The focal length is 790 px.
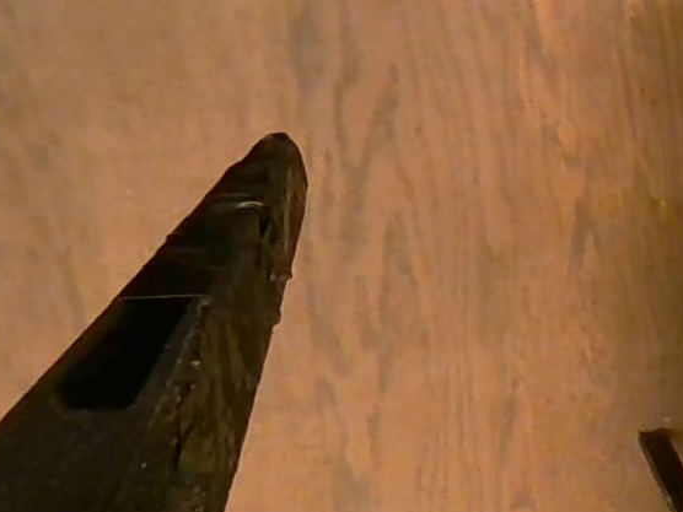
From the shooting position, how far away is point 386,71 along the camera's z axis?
1.441 feet

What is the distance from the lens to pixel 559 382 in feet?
1.748

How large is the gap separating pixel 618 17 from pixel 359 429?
1.038 ft

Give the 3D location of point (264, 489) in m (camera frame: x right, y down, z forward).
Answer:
(-0.048, 0.159, 0.572)

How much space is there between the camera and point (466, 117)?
1.474 ft

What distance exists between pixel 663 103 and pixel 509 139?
0.096 m

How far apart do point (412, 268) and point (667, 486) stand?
230 millimetres

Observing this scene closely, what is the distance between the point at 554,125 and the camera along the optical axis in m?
0.449

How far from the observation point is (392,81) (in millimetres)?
442

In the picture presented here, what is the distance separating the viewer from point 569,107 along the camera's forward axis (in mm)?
444

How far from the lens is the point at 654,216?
474 millimetres

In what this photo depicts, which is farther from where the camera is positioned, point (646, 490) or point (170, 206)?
point (646, 490)

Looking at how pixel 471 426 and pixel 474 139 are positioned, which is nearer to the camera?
pixel 474 139

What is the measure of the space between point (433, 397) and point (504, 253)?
11.6 centimetres

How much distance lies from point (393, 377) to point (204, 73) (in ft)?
0.740

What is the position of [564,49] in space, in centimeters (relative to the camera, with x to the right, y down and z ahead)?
(12.5, -11.7, 42.6)

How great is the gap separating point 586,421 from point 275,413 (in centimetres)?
21.5

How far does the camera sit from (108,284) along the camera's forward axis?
50.0 cm

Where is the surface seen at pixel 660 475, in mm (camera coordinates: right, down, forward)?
(219, 154, 519)

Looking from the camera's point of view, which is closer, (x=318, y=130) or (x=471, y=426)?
(x=318, y=130)

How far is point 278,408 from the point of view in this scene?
0.541m
